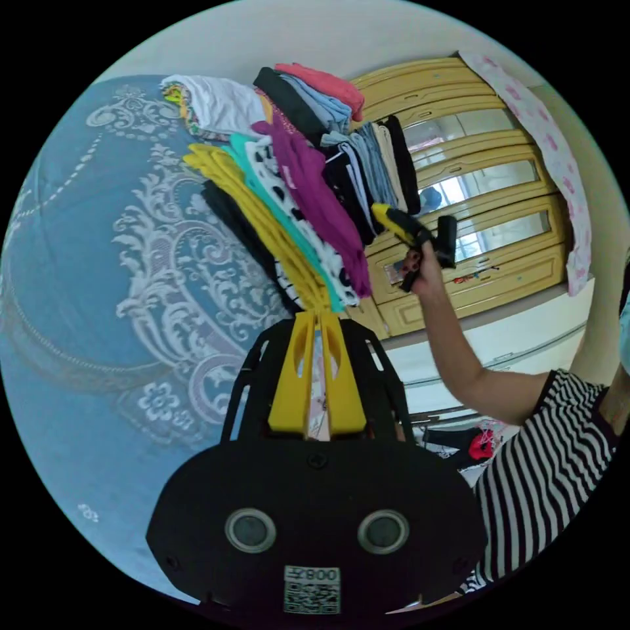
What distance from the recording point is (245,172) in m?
0.200

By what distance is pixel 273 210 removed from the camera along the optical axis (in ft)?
0.726

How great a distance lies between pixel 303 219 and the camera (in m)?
0.230

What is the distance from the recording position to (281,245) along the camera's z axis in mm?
248

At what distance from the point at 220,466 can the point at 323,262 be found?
26.8cm

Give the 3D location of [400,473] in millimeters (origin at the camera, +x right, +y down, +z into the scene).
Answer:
(25, 46, 41)

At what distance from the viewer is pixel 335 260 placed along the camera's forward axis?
0.274 meters

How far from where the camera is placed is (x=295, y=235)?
24.1 centimetres

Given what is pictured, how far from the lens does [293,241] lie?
0.817 feet

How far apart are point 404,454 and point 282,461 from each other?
1.52 inches

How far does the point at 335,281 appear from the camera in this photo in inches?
11.47

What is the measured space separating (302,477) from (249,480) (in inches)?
0.63

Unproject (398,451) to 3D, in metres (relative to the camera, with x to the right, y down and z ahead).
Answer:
(0.026, 0.042, 0.047)

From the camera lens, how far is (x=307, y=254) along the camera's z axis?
26.3 centimetres

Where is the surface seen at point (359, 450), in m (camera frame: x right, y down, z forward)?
(0.013, 0.040, 0.049)

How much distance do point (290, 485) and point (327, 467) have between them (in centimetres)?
1.2

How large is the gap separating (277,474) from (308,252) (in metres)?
0.262
